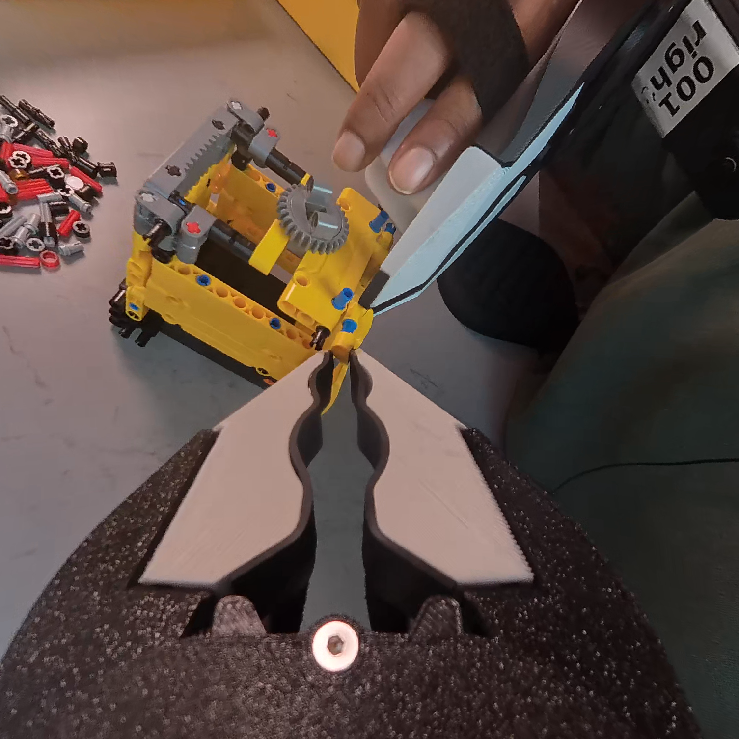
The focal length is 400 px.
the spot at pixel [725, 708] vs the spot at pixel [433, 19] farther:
The spot at pixel [725, 708].
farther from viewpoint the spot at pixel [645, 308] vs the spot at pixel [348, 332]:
The spot at pixel [645, 308].
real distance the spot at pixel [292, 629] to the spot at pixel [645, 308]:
31.2 cm.
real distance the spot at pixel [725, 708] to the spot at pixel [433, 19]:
31.2 cm.
